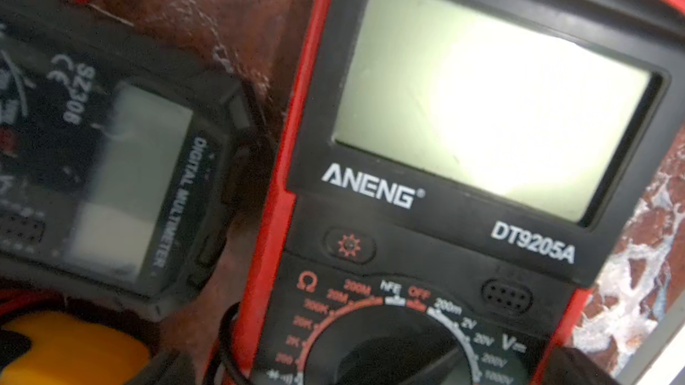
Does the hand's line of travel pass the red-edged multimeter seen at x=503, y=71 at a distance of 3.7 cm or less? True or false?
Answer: false
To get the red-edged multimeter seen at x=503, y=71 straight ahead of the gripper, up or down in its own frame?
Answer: up
